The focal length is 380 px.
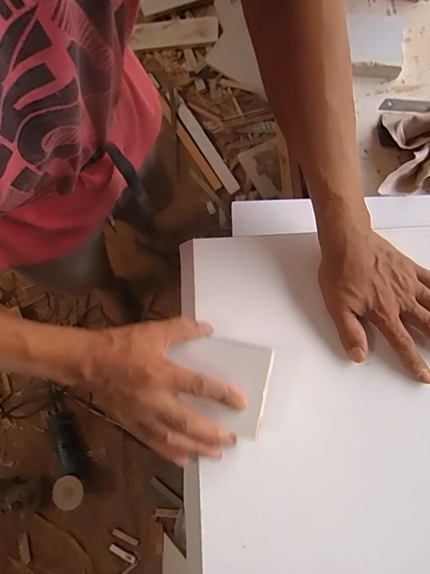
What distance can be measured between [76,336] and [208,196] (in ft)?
3.481

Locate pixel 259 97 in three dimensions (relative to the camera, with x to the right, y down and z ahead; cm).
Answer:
(15.6, -66.2, 138.3)

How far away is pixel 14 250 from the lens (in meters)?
0.537

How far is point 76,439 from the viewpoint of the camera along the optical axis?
1.097 metres

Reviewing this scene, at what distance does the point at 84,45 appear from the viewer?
0.871 feet

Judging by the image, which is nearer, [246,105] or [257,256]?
[257,256]

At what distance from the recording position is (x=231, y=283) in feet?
1.309

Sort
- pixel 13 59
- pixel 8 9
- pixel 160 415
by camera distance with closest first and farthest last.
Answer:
pixel 8 9
pixel 13 59
pixel 160 415

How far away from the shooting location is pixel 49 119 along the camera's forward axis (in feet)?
0.940

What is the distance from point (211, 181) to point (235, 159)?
0.367 feet

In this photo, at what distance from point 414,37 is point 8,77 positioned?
1.671 ft

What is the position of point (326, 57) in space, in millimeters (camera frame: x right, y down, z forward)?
(82, -167, 291)

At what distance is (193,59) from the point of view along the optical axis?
1.465 meters

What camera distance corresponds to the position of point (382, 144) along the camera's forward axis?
18.60 inches

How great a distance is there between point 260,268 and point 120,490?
0.963 meters

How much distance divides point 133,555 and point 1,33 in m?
1.207

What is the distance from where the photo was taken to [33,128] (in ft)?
0.937

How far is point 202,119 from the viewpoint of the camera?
1.412 m

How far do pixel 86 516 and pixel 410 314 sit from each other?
108.3 centimetres

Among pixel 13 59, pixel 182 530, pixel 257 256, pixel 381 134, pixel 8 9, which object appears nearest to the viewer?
pixel 8 9

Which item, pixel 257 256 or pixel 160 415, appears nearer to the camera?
pixel 160 415

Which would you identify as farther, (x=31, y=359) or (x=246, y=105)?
(x=246, y=105)

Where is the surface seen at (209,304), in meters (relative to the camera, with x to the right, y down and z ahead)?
(-0.006, 0.019, 0.391)
